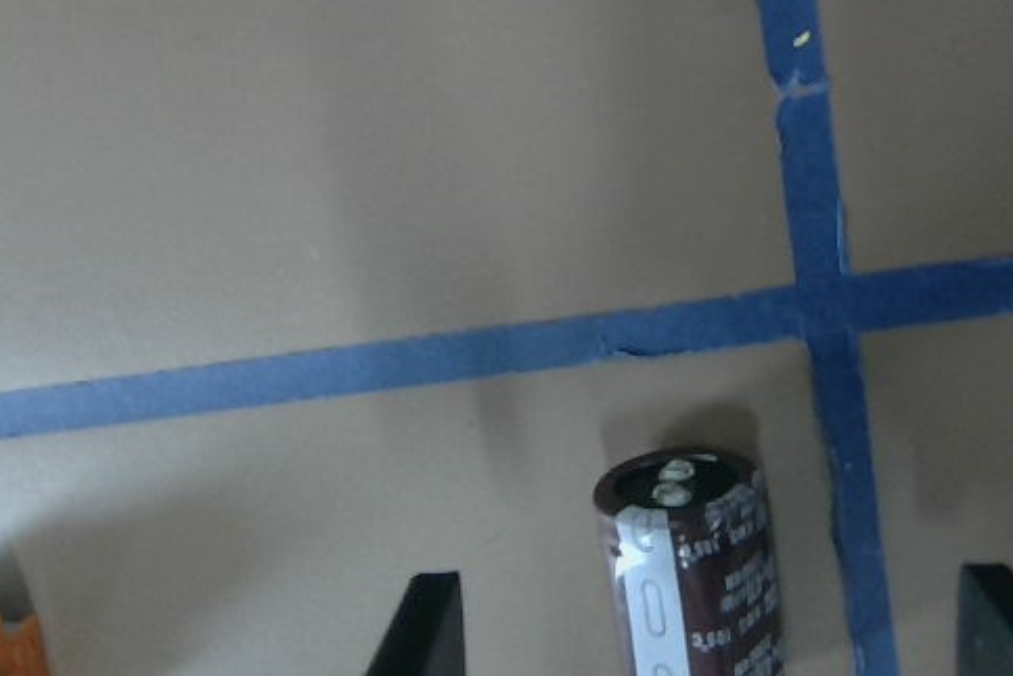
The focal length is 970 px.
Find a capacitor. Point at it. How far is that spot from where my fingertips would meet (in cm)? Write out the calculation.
Where the fingertips would meet: pixel (704, 606), depth ≈ 16.0 cm
Capacitor: pixel (687, 532), depth ≈ 15.9 cm
Ahead = object depth - fingertip depth = 15.9 - 16.0 = -0.1 cm
Right of the fingertips ≈ -0.3 cm
Down from the fingertips ≈ -1.3 cm
Total distance = √(ahead² + right² + down²) = √((-0.1)² + (-0.3)² + (-1.3)²) = 1.3 cm
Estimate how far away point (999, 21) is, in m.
0.164
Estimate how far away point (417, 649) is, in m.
0.125
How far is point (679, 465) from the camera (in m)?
0.177
